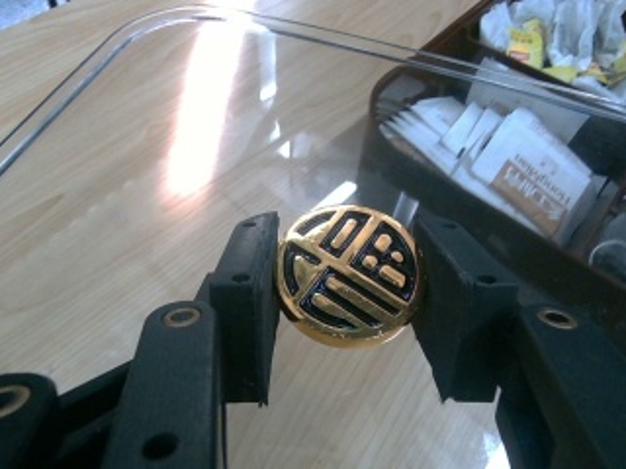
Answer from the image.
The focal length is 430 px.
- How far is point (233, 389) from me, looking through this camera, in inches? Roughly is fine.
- About 3 inches.
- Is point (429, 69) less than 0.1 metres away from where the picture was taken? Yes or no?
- No.
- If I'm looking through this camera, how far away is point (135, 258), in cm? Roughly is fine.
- About 23 centimetres.
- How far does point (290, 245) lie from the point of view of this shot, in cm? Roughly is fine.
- About 10 centimetres.
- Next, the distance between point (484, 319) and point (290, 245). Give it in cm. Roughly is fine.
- About 4 centimetres.
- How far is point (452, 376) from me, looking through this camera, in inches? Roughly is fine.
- About 3 inches.
